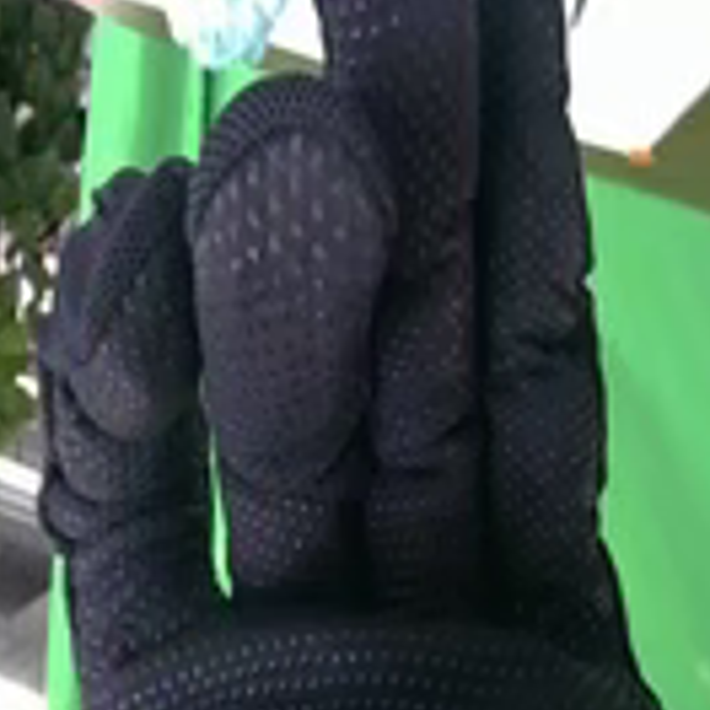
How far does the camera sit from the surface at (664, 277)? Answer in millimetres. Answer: 1083 mm.
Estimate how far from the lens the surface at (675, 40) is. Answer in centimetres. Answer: Somewhere near 18.7 cm.
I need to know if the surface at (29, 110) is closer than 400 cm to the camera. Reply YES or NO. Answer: YES
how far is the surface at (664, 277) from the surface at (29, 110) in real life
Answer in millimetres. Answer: I get 2382 mm.
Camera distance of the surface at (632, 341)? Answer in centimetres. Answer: About 109.6 cm from the camera.
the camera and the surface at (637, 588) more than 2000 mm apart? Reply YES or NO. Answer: NO
